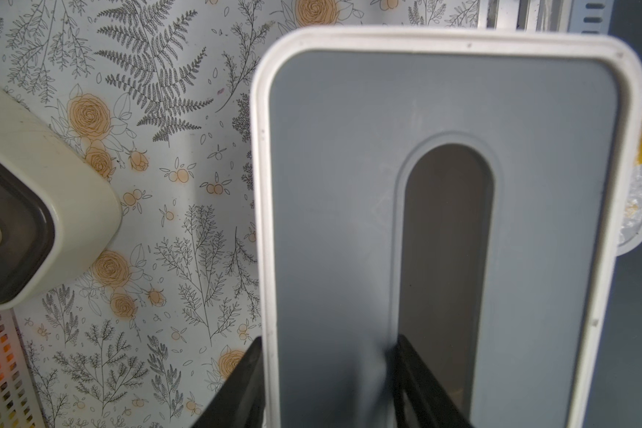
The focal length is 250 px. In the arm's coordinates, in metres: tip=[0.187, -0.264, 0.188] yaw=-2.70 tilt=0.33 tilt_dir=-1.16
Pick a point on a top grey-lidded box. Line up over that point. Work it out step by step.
Top grey-lidded box: pixel (363, 96)
Spot straight below the gripper: (326, 346)
Offset right in the image ≈ 0.011 m
Offset up in the image ≈ 0.082 m
Image right, in the arm's axes = (cos(yaw), sin(yaw)) = (cos(-2.70), sin(-2.70)) = (-0.904, -0.427)
Image up, in the arm's axes = (-sin(yaw), cos(yaw)) = (0.427, -0.904)
Move = offset right × image right + offset up × image up = 0.011 × (-0.904, -0.427) + 0.082 × (0.427, -0.904) = (0.025, -0.079) m
Target = tip + move = (0.187, -0.264) + (0.025, -0.079) = (0.212, -0.343) m
Length of the move = √(0.025² + (-0.079)²) = 0.083 m
Lined up before the move (within 0.02 m)? 0.083 ≥ 0.02, so no
